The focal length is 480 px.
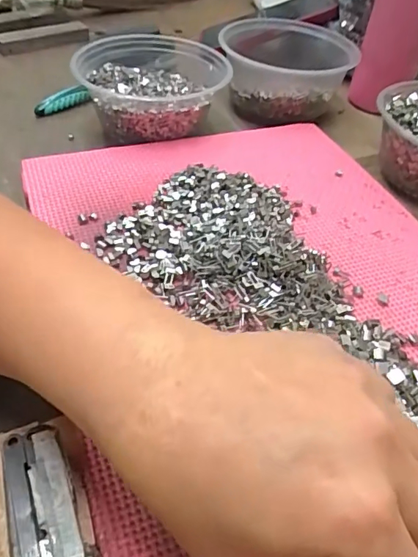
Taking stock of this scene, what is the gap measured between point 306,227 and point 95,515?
0.225 m

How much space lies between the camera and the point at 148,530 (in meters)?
0.198

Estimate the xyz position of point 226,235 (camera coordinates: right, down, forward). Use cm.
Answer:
(1.1, -2.8, 31.3)

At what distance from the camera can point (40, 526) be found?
7.10 inches

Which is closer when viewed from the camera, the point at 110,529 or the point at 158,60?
the point at 110,529

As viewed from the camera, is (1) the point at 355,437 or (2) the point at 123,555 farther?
(2) the point at 123,555

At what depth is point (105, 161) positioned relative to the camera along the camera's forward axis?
38.1 cm

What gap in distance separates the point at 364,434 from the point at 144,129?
322 millimetres

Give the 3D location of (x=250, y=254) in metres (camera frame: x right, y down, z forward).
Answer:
(0.025, -0.015, 0.296)

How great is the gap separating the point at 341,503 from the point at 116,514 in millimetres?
111

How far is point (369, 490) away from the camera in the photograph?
0.425ft

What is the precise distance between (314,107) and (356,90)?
0.086 m

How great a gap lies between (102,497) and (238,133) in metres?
0.322

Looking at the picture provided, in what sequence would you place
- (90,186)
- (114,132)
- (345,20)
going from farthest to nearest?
1. (345,20)
2. (114,132)
3. (90,186)

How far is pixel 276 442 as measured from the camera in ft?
0.447

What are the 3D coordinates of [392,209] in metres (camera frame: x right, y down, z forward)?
(0.139, -0.053, 0.364)

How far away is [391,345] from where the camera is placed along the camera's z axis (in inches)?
10.54

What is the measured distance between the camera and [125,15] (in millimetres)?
668

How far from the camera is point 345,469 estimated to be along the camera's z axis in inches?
5.22

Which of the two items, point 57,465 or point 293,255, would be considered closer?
point 57,465

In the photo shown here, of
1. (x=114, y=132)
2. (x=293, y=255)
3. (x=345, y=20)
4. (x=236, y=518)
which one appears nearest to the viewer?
(x=236, y=518)

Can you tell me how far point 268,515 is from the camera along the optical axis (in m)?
0.132

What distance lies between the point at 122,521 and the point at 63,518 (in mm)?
27
